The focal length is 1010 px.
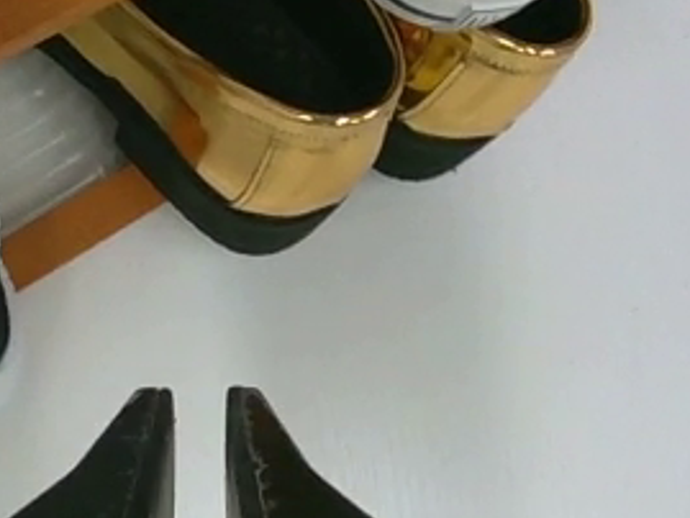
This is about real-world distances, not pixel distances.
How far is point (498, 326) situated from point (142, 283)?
6.36 inches

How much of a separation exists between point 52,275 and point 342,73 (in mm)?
148

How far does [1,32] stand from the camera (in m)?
0.237

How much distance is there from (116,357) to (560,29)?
7.92 inches

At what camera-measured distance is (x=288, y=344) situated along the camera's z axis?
41.8cm

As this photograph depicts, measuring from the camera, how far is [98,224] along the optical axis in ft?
1.230

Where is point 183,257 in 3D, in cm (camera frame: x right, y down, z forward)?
(-6.7, -0.1, 40.7)

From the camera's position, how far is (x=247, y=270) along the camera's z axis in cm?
41.7

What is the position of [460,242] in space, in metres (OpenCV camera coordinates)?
(0.050, -0.007, 0.459)

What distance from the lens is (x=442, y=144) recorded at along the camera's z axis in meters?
0.399

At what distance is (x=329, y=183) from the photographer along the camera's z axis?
0.343m

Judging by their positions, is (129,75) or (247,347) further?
(247,347)

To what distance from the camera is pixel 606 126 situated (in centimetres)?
50.1

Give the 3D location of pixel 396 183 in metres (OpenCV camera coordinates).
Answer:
(0.021, -0.033, 0.452)

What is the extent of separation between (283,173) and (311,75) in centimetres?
3.6

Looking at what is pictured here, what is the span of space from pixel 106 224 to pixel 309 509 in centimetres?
29.6

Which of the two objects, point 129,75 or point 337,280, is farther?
point 337,280

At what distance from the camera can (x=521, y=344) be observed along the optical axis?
0.462 meters

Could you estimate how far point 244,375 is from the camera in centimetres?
40.9

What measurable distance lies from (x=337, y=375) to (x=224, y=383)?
49mm
